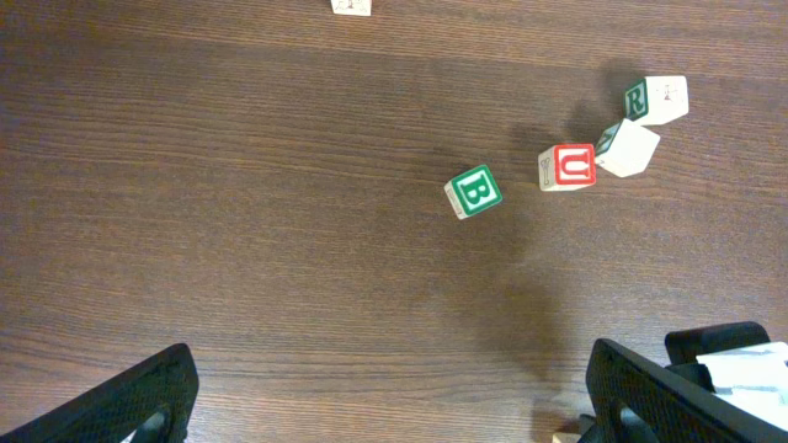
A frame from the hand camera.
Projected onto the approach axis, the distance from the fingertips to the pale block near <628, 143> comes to 22.2 cm.
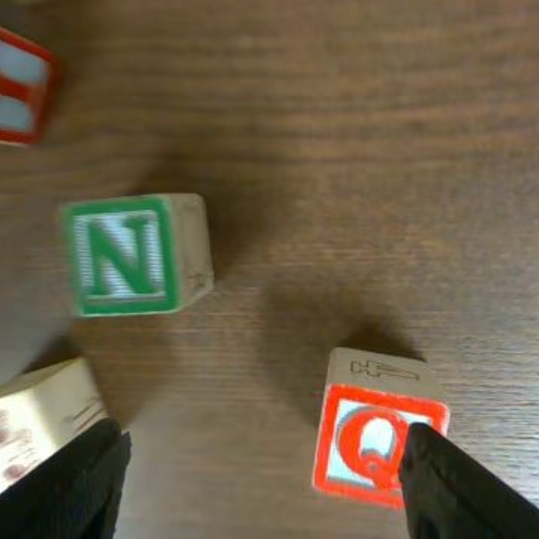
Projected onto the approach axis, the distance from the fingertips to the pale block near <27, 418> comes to 3.5 cm.
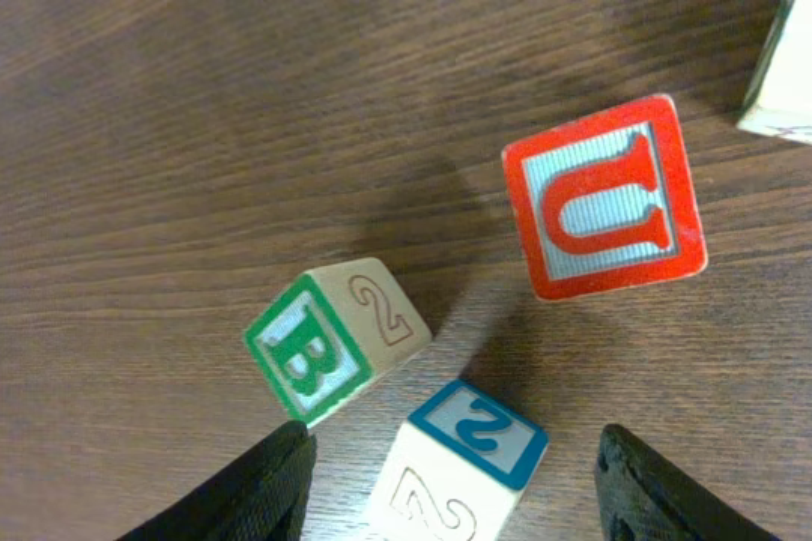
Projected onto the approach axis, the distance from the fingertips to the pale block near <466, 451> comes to 0.9 cm.
